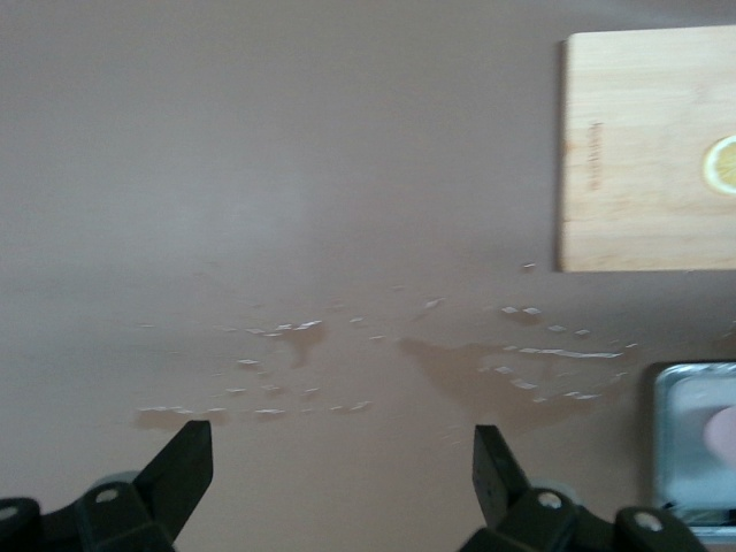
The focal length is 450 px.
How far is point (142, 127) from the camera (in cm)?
49.1
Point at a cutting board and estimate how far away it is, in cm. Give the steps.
Position in the image: (650, 94)
Opposite edges: (648, 30), (648, 269)
Size in the image = 269 − 30 = 239 px
True size ≈ 24.2 cm
Distance = focal length × true size ÷ size in the image = 450 × 24.2 ÷ 239 = 45.6 cm
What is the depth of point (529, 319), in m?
0.492
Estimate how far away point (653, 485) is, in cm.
48.9
